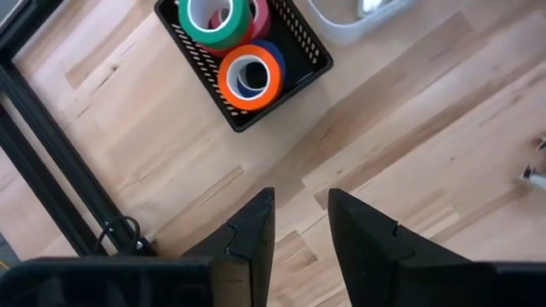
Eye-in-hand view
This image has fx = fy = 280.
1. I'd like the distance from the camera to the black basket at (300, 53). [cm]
That's 29.8 centimetres.
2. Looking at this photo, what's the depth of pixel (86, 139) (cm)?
Maybe 36.2 centimetres.
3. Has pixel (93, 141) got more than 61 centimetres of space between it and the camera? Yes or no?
No.
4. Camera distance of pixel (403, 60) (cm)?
The depth is 28.4 centimetres.
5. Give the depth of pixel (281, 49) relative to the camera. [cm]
About 30.1 centimetres.
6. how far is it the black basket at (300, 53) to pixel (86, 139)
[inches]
That's roughly 11.7 inches.
